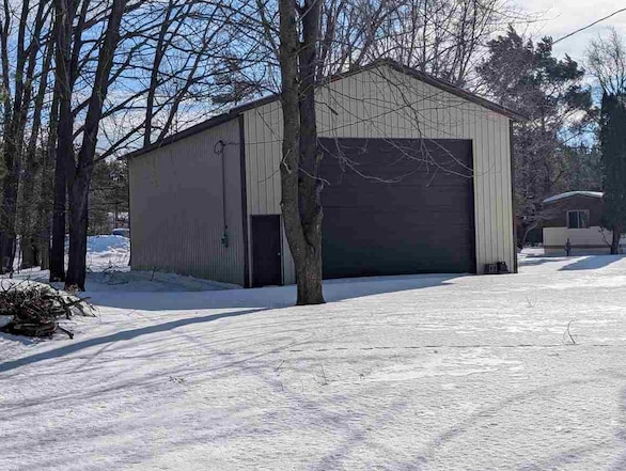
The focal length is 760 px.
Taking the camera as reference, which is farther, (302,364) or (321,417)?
(302,364)

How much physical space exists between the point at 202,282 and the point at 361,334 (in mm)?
13145

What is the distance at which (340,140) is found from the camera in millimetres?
19572

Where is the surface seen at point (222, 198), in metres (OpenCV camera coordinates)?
(-2.36, -0.98, 19.82)

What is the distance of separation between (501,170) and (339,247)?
5295mm

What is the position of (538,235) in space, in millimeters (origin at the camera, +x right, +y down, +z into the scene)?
(14306, 0, 47843)

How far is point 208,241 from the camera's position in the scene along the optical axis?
2094 cm

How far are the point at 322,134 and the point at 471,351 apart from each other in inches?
509

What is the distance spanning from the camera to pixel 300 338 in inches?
318

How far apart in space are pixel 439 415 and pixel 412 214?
51.9ft

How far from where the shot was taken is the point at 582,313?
32.5 feet

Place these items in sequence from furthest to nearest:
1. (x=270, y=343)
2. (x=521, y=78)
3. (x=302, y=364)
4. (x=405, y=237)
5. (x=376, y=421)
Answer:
(x=521, y=78), (x=405, y=237), (x=270, y=343), (x=302, y=364), (x=376, y=421)

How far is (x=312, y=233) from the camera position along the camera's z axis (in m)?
12.6

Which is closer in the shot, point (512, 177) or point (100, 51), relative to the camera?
point (100, 51)

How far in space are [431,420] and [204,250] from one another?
668 inches

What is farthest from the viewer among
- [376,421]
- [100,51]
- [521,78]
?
[521,78]

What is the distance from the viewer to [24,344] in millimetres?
8144

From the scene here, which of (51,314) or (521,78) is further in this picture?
(521,78)

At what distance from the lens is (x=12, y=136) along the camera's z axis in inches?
858

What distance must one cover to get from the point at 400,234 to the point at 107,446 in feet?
53.6

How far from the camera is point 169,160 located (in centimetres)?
2380

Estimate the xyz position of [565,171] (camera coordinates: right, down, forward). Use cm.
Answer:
(1412, -358, 4220)

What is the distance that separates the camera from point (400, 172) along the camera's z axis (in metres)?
20.3
